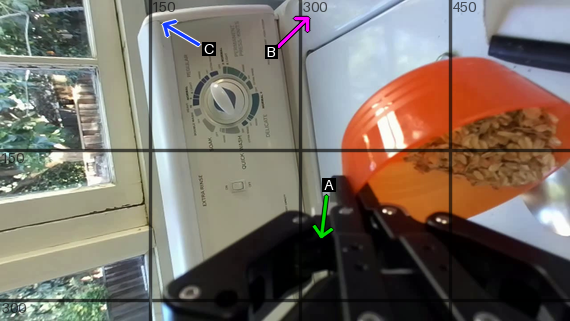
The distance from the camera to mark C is 17.5 inches.
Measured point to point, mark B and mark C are 7.7 inches apart.
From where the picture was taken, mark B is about 17.2 inches away.
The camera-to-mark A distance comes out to 4.8 inches.
